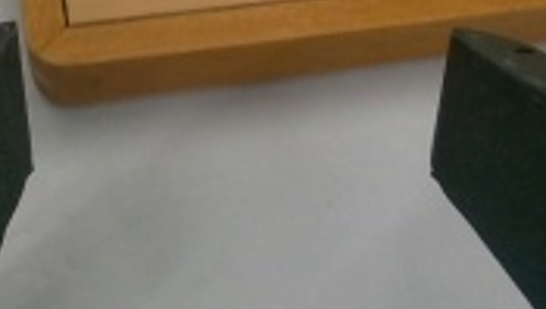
measured depth of the spot at (432,32) (cm) ... 16
viewer distance to the spot at (307,298) (cm) ... 14
depth to the spot at (39,67) (cm) ... 13
